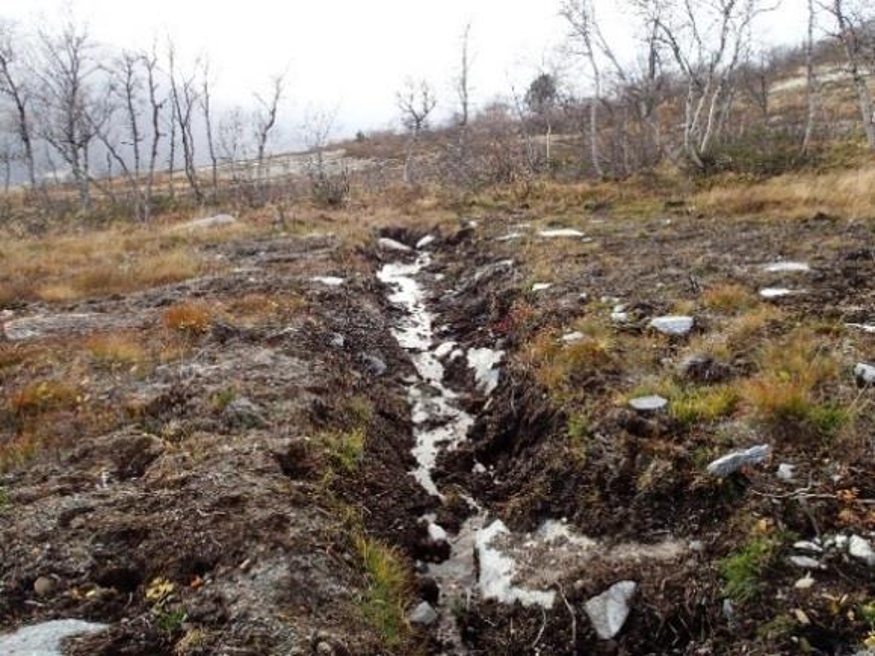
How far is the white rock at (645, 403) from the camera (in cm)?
602.3
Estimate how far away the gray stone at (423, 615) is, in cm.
469.1
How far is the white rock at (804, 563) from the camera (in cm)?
395.7
